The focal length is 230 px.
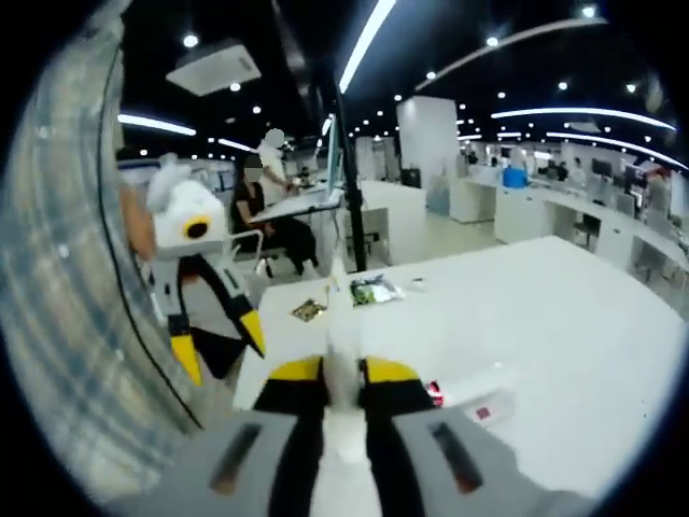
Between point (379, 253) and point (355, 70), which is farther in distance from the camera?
point (355, 70)

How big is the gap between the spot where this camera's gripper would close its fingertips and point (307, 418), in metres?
0.071

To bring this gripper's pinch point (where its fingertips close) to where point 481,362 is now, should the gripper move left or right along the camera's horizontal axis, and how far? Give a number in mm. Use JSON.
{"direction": "right", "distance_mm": 198}

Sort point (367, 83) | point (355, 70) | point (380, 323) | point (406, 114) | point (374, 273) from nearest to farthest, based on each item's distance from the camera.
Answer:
point (380, 323) < point (374, 273) < point (355, 70) < point (367, 83) < point (406, 114)

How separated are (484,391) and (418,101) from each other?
4886mm

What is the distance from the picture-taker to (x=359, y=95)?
387.0 centimetres

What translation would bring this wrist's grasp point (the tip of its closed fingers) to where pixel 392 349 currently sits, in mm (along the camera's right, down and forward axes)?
(66, 94, 209)

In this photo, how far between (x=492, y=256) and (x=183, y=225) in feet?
2.405

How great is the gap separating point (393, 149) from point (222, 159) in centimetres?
430.8

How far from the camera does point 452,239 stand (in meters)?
2.735

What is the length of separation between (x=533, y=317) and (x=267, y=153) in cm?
241.1

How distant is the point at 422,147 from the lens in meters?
3.876

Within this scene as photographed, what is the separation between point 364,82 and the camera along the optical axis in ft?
10.802

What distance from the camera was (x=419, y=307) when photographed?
43.1 cm

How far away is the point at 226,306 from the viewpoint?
209mm

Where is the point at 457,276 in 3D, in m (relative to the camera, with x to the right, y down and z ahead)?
(0.284, 0.049, 0.519)

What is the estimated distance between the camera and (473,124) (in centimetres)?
430.2

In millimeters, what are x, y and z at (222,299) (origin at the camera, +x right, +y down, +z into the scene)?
(-131, 46, 214)

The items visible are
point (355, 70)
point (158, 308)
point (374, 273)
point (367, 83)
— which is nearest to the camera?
point (158, 308)

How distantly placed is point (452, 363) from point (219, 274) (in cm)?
33.5

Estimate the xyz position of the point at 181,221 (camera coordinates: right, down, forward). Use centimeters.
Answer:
(-14.2, -3.1, 15.7)

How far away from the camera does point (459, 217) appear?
10.912ft

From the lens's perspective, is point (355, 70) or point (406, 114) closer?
point (355, 70)

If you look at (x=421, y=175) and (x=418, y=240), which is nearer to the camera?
(x=418, y=240)

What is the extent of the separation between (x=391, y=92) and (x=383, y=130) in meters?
1.150

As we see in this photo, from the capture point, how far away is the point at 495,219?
2.451m

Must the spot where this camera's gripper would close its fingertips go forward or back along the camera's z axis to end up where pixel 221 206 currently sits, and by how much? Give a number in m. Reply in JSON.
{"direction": "forward", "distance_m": 0.054}
